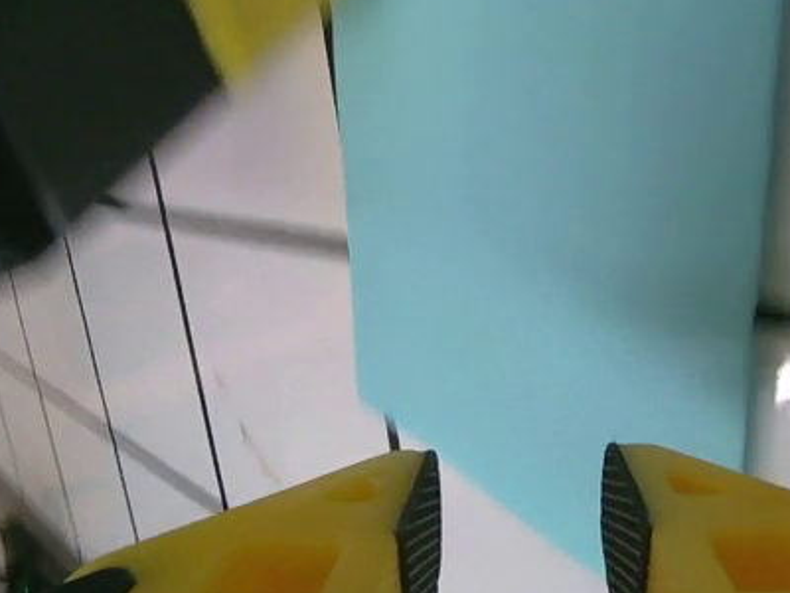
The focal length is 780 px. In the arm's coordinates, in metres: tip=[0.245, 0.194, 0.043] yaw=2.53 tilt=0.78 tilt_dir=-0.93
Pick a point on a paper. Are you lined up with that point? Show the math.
Paper: at (555, 111)
Spot straight below the gripper: (677, 383)
Offset right in the picture ~ -0.022 m
Offset up in the picture ~ 0.040 m
Picture right, in the arm's axes = (cos(yaw), sin(yaw)) = (cos(2.53), sin(2.53)) = (-0.819, 0.574)
Picture up, in the arm's axes = (-sin(yaw), cos(yaw)) = (-0.574, -0.819)
Move = offset right * picture right + offset up * picture up = -0.022 * (-0.819, 0.574) + 0.040 * (-0.574, -0.819) = (-0.005, -0.045) m
Goal = tip + move = (0.245, 0.194) + (-0.005, -0.045) = (0.240, 0.149) m
Distance to move = sqrt((-0.005)**2 + (-0.045)**2) = 0.045 m
Lined up (within 0.02 m)? 0.045 >= 0.02, so no
